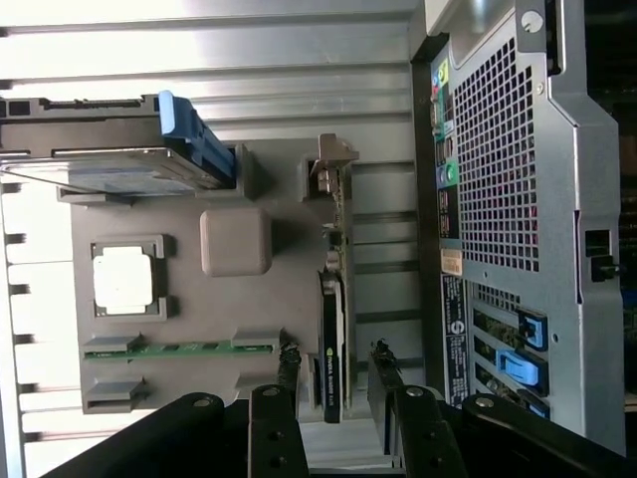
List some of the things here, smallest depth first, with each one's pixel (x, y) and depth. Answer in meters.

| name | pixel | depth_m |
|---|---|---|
| hard drive with blue handle | [158, 144] | 0.153 |
| green RAM stick | [165, 351] | 0.288 |

